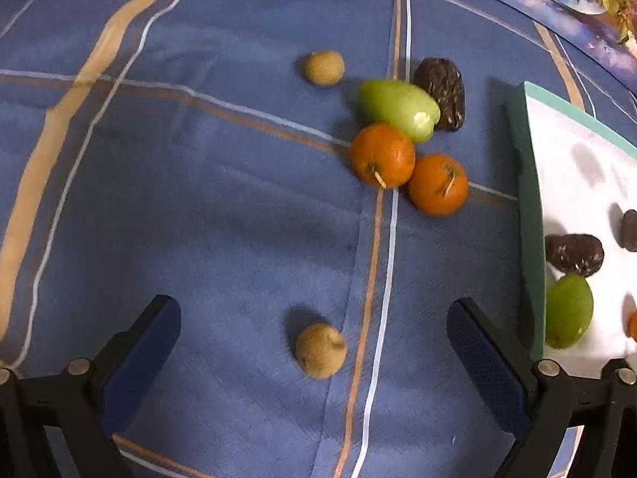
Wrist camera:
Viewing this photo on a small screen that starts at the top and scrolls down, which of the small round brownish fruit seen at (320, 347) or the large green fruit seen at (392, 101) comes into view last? the small round brownish fruit
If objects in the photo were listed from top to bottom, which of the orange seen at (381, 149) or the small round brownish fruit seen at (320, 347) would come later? the small round brownish fruit
